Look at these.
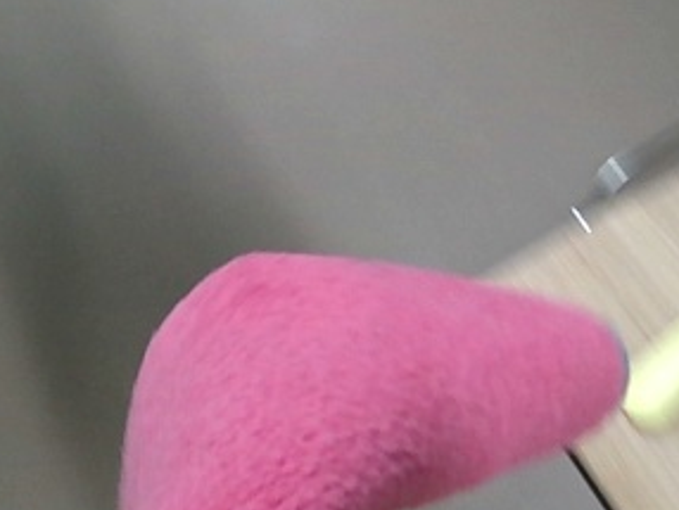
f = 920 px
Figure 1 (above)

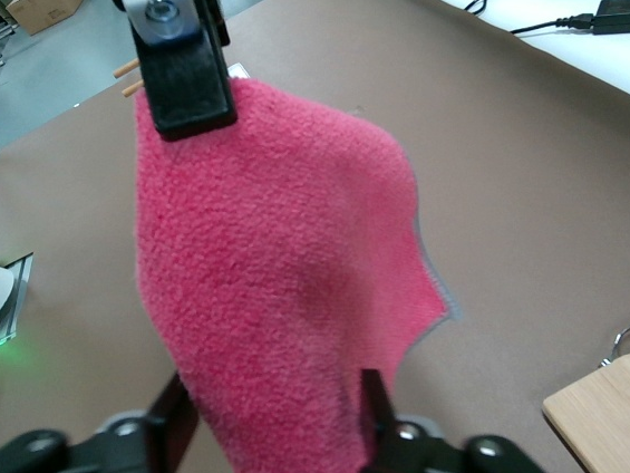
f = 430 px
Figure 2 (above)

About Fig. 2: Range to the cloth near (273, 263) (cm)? It's about 12.9 cm away.
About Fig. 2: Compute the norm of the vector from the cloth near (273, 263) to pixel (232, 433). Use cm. Estimated: 5.7 cm.
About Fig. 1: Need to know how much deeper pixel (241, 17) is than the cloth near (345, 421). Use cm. I'd say 44.7 cm.
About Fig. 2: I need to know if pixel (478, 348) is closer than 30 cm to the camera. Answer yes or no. No.
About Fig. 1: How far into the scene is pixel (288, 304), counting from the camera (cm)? The depth is 15.2 cm.
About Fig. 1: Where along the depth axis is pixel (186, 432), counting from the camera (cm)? Estimated at 14.1 cm.
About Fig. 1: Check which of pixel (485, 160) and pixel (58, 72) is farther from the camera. Pixel (58, 72) is the more distant one.
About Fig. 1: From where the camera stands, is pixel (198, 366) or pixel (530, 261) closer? That's pixel (198, 366).
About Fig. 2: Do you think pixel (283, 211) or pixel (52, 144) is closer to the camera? Pixel (283, 211) is the nearer one.
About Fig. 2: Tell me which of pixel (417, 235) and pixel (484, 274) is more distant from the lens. Farther: pixel (484, 274)
